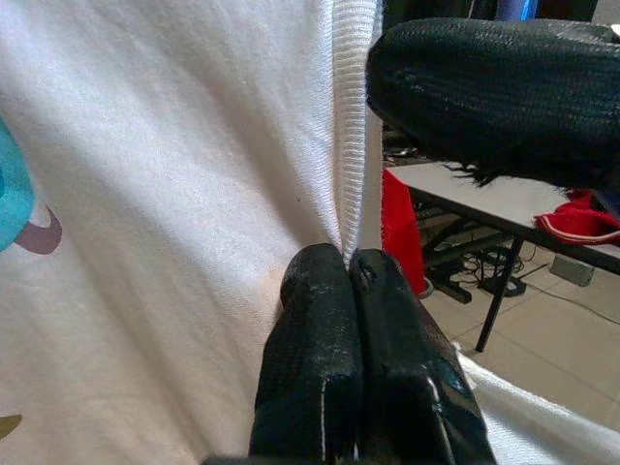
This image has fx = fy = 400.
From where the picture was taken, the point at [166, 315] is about 0.13 m away.
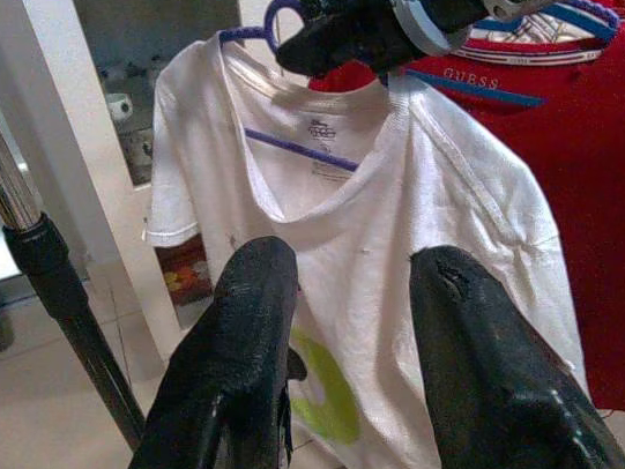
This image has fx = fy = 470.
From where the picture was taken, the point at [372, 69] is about 0.28 m away.
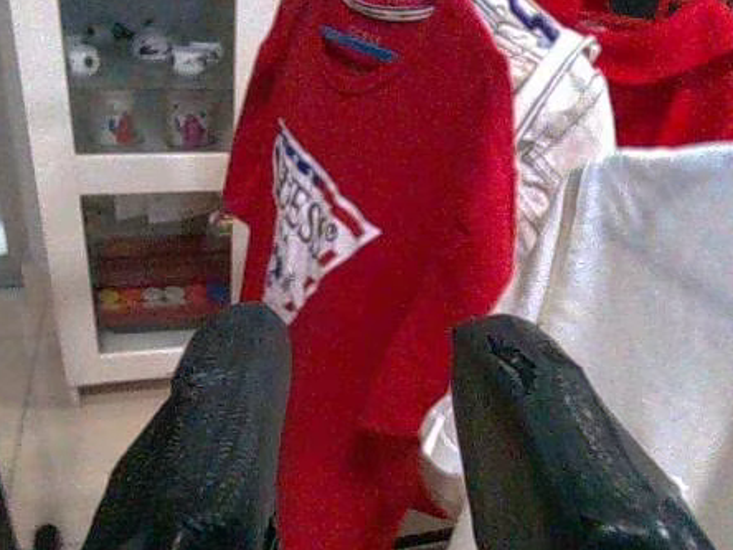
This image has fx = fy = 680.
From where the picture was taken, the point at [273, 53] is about 0.66 m away.
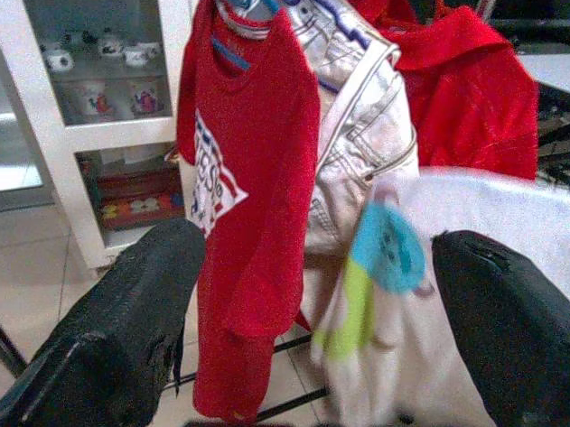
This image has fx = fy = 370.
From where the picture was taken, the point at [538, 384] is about 0.06 m away.
